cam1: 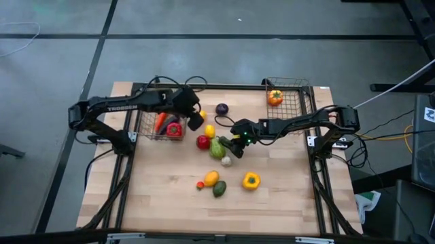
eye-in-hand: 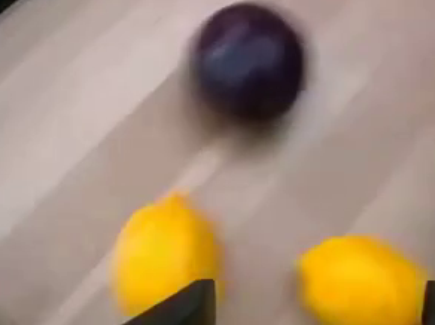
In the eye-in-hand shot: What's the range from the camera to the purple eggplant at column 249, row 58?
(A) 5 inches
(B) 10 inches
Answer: (B)
